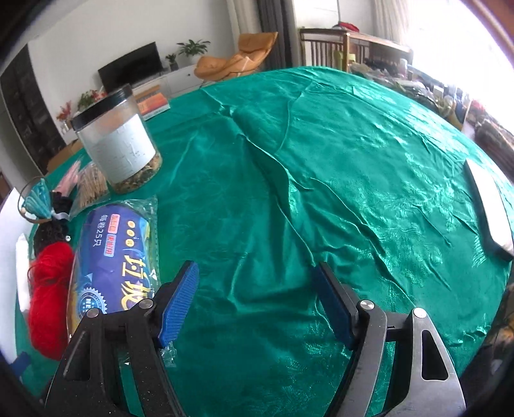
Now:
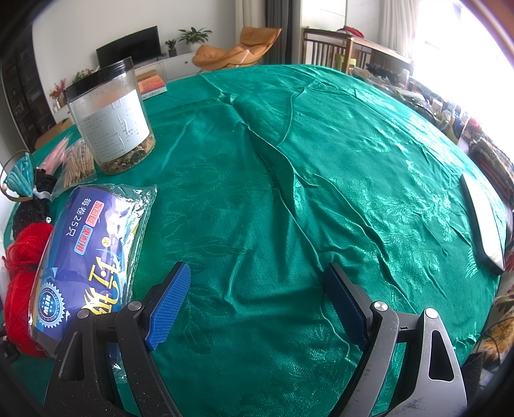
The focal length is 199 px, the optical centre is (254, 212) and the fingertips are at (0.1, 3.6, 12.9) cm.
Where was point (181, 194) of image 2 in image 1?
[188, 207]
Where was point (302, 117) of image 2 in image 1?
[299, 122]
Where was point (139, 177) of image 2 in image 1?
[149, 193]
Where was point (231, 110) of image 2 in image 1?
[231, 122]
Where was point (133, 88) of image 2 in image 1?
[135, 113]
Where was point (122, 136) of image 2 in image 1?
[130, 158]
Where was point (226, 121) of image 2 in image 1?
[226, 134]
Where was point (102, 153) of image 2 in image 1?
[113, 175]
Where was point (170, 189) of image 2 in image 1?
[178, 203]
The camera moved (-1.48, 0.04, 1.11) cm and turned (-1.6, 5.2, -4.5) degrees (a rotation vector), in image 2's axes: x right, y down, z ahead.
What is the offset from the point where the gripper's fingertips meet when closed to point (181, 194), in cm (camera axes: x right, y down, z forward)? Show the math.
Same point in image 1: (188, 207)
Lens distortion: too large to triangulate
Depth by eye ≈ 15.4 cm
Right of the camera ≈ -5.9 cm
Down from the camera ≈ -1.5 cm
From the fingertips = (right, down, depth) − fingertips = (-5.9, -1.5, 15.4) − (0.1, 3.6, 12.9) = (-6.0, -5.1, 2.5) cm
Would the fingertips close on that exact spot? no
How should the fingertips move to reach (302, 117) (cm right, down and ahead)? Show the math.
Same point in image 1: (299, 122)
Lens distortion: noticeable, but triangulation still works here
With the camera's turn undone = (299, 122) rotated by (1.6, -5.2, 4.5) degrees = (288, 120)
Disparity in x = 288 − 302 = -14 px
Pixels from centre = 288 − 254 = 34 px
Depth = (focal length × move right − pixels from centre × move ahead) / disparity = (199 × (-1.48) − 34 × 1.11) / (-14) = (-294.52 − 37.74) / (-14) = -332.26 / (-14) = 23.7 cm
Right of the camera ≈ 6.3 cm
Down from the camera ≈ -12.6 cm
From the fingertips = (right, down, depth) − fingertips = (6.3, -12.6, 23.7) − (0.1, 3.6, 12.9) = (6.2, -16.2, 10.8) cm
Would the fingertips close on that exact spot? no
